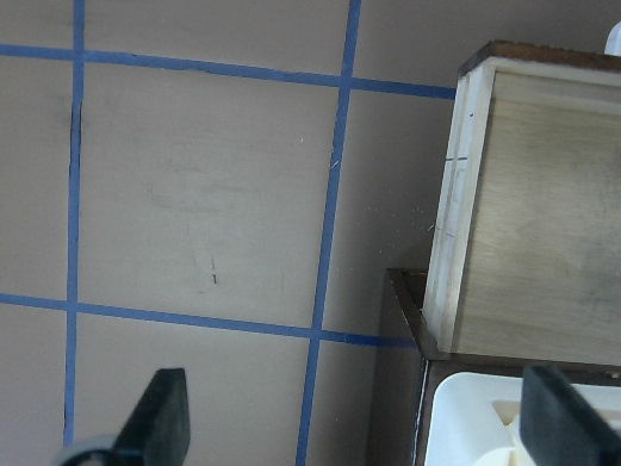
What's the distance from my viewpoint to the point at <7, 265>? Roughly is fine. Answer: 0.54m
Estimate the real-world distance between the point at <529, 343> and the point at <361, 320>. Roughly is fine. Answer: 0.17m
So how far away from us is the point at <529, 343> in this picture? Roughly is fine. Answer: 0.39m
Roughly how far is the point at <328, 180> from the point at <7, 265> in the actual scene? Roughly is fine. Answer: 0.32m
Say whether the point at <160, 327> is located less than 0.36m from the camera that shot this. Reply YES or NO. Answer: NO
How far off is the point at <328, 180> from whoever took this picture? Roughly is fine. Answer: 0.51m
